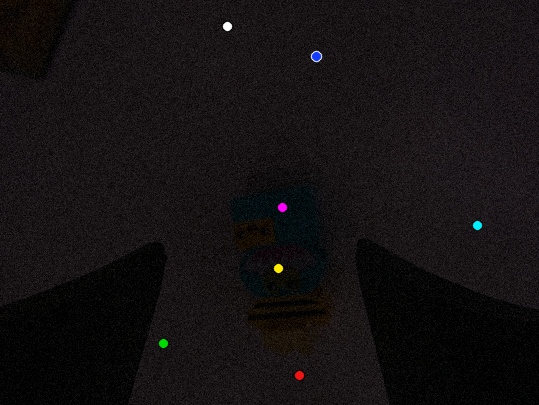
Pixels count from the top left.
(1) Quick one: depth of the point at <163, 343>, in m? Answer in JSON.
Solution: {"estimate_m": 0.327}
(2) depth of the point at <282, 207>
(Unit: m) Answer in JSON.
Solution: {"estimate_m": 0.242}
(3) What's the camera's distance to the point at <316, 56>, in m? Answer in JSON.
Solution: {"estimate_m": 0.253}
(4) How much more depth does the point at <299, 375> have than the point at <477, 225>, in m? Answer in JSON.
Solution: {"estimate_m": 0.053}
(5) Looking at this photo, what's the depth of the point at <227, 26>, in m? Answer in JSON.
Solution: {"estimate_m": 0.268}
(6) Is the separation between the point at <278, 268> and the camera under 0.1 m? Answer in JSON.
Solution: {"estimate": false}
